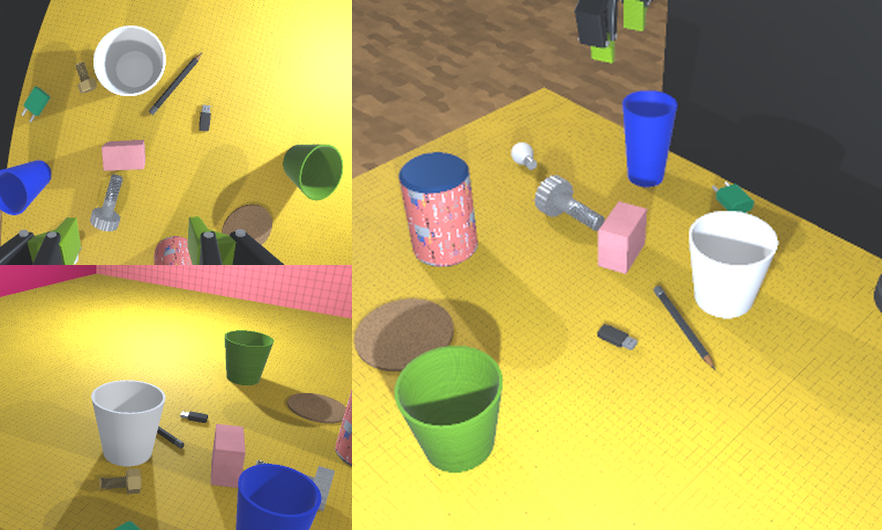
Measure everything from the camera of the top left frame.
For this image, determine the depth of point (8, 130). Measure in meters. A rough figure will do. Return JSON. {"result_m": 0.85}
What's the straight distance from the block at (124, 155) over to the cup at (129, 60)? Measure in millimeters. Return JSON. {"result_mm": 148}
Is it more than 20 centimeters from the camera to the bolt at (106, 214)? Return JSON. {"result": true}
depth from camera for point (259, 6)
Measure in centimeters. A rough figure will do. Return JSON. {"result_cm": 39}
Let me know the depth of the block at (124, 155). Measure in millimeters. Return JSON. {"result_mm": 348}
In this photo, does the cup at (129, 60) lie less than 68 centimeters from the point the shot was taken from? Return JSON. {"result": true}
